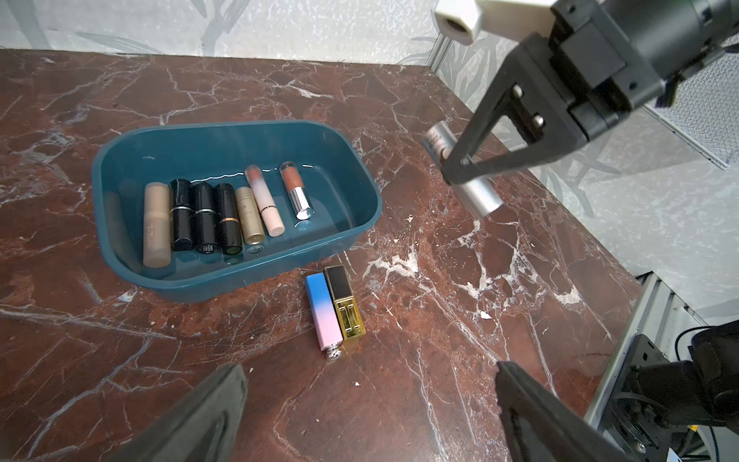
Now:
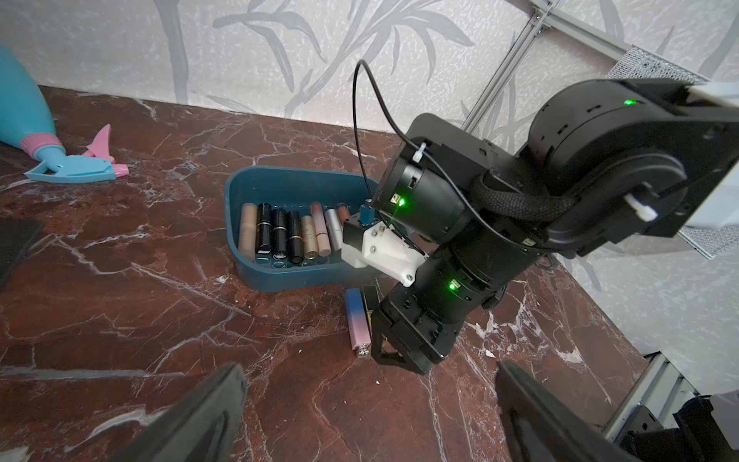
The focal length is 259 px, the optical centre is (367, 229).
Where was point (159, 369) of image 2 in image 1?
[36, 450]
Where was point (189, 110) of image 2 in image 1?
[50, 57]
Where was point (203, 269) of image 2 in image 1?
[96, 288]
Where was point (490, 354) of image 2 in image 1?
[485, 315]
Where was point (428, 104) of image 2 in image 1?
[392, 18]
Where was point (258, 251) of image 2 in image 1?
[174, 248]
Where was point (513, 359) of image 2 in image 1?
[511, 315]
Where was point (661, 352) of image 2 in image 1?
[653, 272]
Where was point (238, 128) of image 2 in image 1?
[134, 76]
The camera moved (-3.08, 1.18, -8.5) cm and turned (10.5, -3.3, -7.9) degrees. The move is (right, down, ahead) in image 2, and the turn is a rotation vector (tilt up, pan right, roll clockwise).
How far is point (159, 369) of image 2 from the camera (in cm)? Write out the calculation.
Match in image 1: (36, 450)
Lens distortion: small, but non-square pixels can throw off triangulation
Estimated depth ≈ 24.0 cm
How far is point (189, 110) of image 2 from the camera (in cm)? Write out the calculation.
Match in image 1: (50, 57)
Lens distortion: small, but non-square pixels can throw off triangulation
Estimated depth ≈ 47.7 cm
